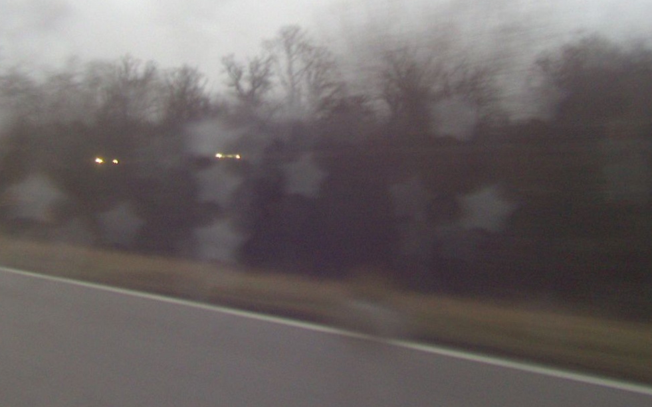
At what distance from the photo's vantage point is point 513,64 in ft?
39.4

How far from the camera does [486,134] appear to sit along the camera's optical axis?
1138cm

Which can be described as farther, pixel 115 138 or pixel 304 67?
pixel 115 138

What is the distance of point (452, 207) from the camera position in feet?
35.0

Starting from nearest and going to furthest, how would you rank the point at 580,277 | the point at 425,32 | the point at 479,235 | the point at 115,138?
1. the point at 580,277
2. the point at 479,235
3. the point at 425,32
4. the point at 115,138

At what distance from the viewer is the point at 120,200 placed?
15313 millimetres

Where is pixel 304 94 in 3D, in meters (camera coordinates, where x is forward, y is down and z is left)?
(15.97, -2.57, 0.53)

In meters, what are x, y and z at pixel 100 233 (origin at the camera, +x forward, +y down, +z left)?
(15.86, 0.72, 5.53)

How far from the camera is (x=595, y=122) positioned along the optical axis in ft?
33.9

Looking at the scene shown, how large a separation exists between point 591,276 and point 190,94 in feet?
37.4

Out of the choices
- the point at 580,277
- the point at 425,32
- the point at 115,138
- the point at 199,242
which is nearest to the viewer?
the point at 580,277

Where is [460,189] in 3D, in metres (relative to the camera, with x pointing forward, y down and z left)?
(10.59, -0.23, -2.06)

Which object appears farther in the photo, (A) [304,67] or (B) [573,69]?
(A) [304,67]

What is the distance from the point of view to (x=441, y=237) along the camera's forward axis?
10.6 metres

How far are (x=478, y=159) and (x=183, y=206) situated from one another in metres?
6.74

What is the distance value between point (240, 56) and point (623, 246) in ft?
32.7

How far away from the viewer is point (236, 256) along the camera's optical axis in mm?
13079

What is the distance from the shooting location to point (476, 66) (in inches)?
481

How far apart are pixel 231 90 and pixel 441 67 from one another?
242 inches

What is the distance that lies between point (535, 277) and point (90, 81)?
16369 millimetres

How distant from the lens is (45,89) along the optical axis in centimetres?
1788

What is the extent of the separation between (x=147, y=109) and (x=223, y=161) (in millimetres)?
4052

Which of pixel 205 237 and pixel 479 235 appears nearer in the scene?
pixel 479 235
